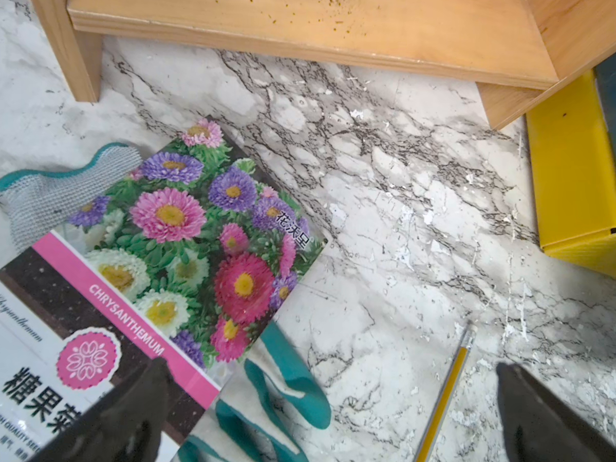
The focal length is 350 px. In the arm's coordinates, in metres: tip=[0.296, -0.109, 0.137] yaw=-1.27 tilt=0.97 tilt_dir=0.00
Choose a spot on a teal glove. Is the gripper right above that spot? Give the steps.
Teal glove: at (220, 436)
Spot straight below the gripper: (248, 370)
Gap right in the picture ≈ -0.013 m
Gap up in the picture ≈ -0.026 m
Picture right, in the arm's axes = (cos(yaw), sin(yaw)) = (cos(-1.27), sin(-1.27)) = (0.296, -0.955)
Picture up, in the arm's axes = (-sin(yaw), cos(yaw)) = (0.955, 0.296)
Move = gap right · picture right + gap up · picture up = -0.013 · (0.296, -0.955) + (-0.026) · (0.955, 0.296) = (-0.029, 0.005) m
New position = tip + move = (0.296, -0.109) + (-0.029, 0.005) = (0.267, -0.104) m
Distance to move = √((-0.029)² + 0.005²) = 0.029 m
Lined up (within 0.02 m)? 0.029 ≥ 0.02, so no
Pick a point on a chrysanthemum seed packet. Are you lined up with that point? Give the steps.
Chrysanthemum seed packet: at (165, 273)
Spot straight below the gripper: (248, 370)
Gap right in the picture ≈ -0.050 m
Gap up in the picture ≈ 0.043 m
Picture right, in the arm's axes = (cos(yaw), sin(yaw)) = (cos(-1.27), sin(-1.27)) = (0.296, -0.955)
Picture up, in the arm's axes = (-sin(yaw), cos(yaw)) = (0.955, 0.296)
Move = gap right · picture right + gap up · picture up = -0.050 · (0.296, -0.955) + 0.043 · (0.955, 0.296) = (0.026, 0.060) m
New position = tip + move = (0.296, -0.109) + (0.026, 0.060) = (0.322, -0.049) m
Distance to move = √(0.026² + 0.060²) = 0.065 m
Lined up (within 0.02 m)? 0.065 ≥ 0.02, so no
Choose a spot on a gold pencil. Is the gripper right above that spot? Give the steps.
Gold pencil: at (443, 404)
Spot straight below the gripper: (248, 370)
Gap right in the picture ≈ 0.134 m
Gap up in the picture ≈ -0.021 m
Picture right, in the arm's axes = (cos(yaw), sin(yaw)) = (cos(-1.27), sin(-1.27)) = (0.296, -0.955)
Picture up, in the arm's axes = (-sin(yaw), cos(yaw)) = (0.955, 0.296)
Move = gap right · picture right + gap up · picture up = 0.134 · (0.296, -0.955) + (-0.021) · (0.955, 0.296) = (0.020, -0.134) m
New position = tip + move = (0.296, -0.109) + (0.020, -0.134) = (0.316, -0.243) m
Distance to move = √(0.020² + (-0.134)²) = 0.135 m
Lined up (within 0.02 m)? 0.135 ≥ 0.02, so no
